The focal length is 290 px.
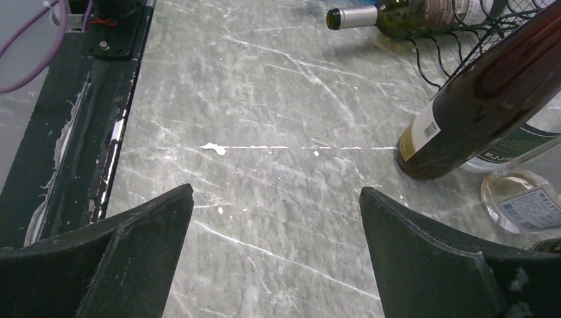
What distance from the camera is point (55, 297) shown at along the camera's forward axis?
0.207 feet

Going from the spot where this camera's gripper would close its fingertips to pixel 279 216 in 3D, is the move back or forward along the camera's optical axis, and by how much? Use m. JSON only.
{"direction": "forward", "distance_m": 0.197}

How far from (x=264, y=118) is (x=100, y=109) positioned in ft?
0.735

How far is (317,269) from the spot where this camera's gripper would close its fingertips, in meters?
0.210

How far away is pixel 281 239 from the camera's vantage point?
33.5 centimetres

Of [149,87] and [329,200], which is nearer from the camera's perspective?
[329,200]

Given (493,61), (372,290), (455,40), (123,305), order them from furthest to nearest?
1. (455,40)
2. (372,290)
3. (493,61)
4. (123,305)

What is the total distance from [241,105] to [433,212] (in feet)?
0.954

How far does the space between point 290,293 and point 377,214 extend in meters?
0.231

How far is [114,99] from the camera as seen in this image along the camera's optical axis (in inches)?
15.64

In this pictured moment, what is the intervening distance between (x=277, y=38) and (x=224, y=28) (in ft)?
0.289

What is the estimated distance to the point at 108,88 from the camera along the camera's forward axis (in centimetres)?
40.3

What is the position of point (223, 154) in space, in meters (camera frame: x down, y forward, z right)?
(-0.005, 0.375, -0.081)

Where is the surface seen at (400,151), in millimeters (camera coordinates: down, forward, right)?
(-8, 368, 148)

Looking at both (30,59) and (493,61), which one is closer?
(493,61)

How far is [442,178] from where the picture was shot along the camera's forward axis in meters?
0.380

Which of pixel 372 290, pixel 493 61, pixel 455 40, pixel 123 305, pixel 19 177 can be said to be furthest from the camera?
pixel 455 40

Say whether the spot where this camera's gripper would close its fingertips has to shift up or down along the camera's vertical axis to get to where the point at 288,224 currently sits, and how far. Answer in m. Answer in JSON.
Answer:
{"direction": "down", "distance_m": 0.061}

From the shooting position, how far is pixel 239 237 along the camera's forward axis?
0.333 meters

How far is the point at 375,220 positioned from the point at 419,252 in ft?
0.133

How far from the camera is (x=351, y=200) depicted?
0.360 metres

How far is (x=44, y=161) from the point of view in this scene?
0.350 meters

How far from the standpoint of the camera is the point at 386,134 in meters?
0.402

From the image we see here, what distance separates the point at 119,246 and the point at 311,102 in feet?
1.174

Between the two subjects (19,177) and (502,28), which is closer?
(19,177)

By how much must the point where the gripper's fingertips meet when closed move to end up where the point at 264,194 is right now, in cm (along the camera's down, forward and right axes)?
(2.7, 20.7, -2.0)

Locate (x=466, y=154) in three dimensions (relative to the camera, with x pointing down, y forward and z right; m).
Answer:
(-0.003, 0.299, 0.189)
